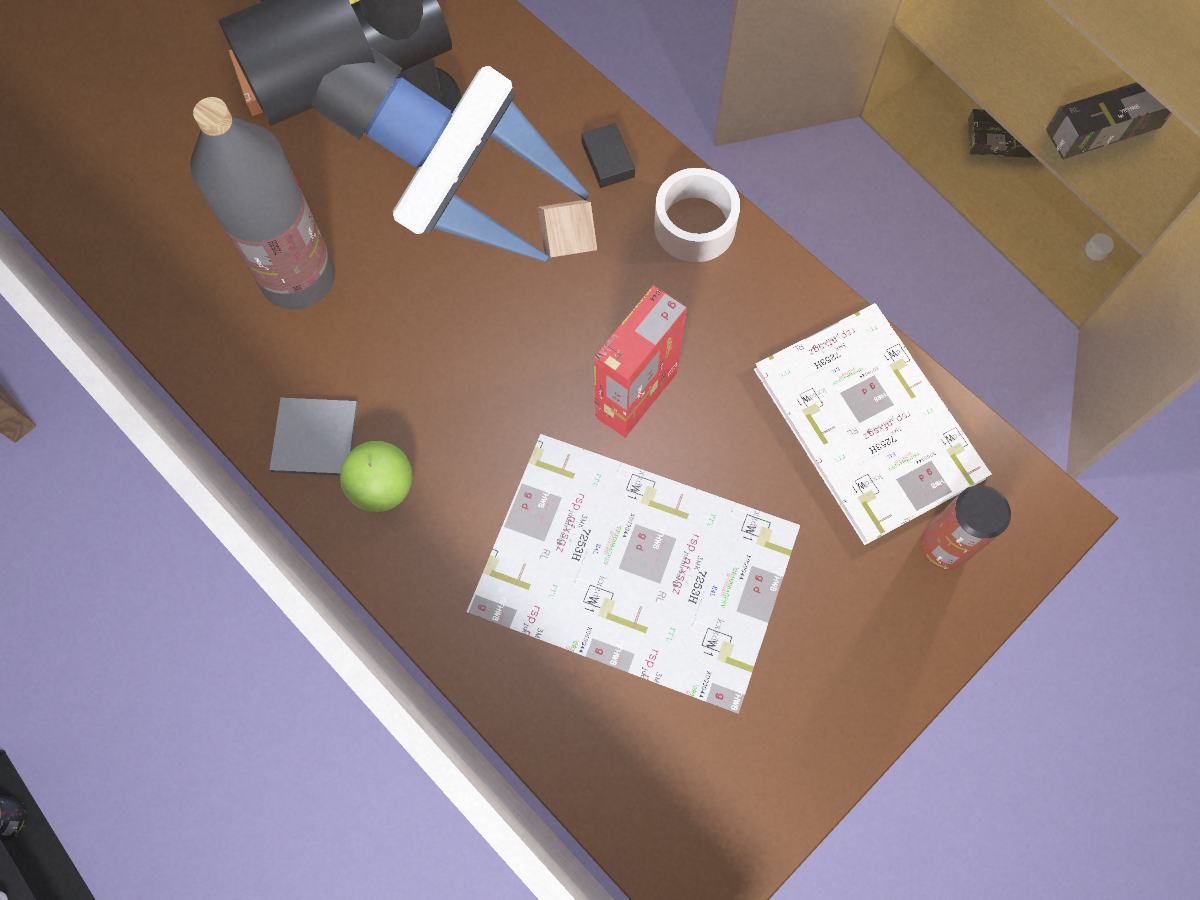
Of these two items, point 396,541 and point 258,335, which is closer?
point 396,541

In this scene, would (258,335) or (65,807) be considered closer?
(258,335)

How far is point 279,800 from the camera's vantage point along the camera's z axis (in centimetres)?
204.4

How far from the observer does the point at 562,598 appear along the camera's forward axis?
1204 millimetres

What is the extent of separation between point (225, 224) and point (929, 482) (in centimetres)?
77.2

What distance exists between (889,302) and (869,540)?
125.8 centimetres

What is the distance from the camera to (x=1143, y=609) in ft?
7.057

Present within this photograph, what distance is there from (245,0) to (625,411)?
2.491 feet

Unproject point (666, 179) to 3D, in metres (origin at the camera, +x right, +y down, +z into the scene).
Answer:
(0.079, -0.321, 1.370)

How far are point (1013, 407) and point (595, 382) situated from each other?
1382mm

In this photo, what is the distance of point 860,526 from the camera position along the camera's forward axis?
1.213 meters

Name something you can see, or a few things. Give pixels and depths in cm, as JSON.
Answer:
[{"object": "cube", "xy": [567, 228], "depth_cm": 92.6}]

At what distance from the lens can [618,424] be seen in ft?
4.056

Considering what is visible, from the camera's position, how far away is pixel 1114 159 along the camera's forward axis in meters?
2.114

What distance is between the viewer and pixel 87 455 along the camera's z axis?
7.408 ft

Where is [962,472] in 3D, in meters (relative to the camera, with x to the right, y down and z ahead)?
(0.386, 0.024, 1.232)

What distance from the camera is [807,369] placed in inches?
50.06
